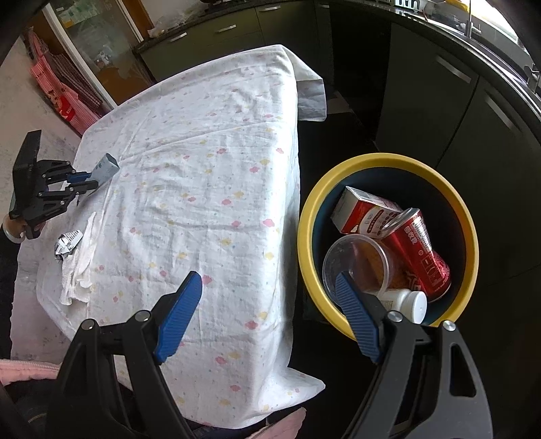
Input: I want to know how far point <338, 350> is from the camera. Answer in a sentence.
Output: Point <338, 350> is at a depth of 64.2 cm.
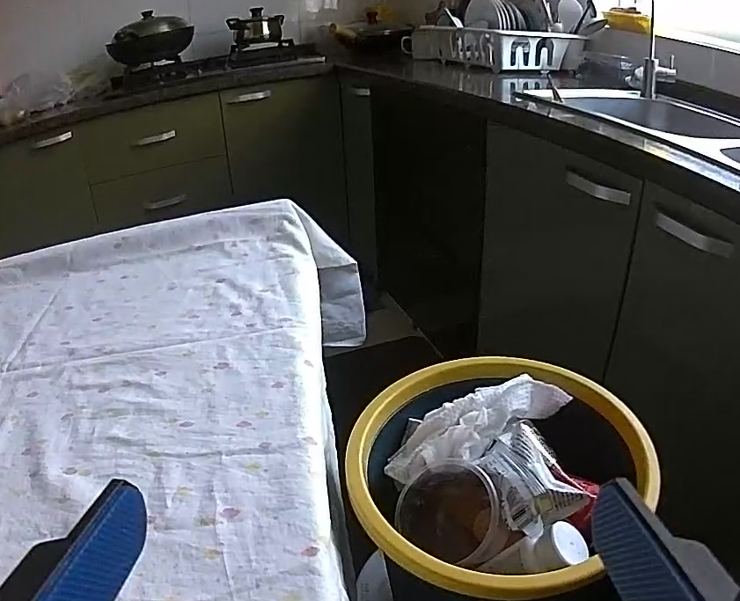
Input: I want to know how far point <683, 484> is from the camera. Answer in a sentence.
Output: Point <683, 484> is at a depth of 65.3 cm.
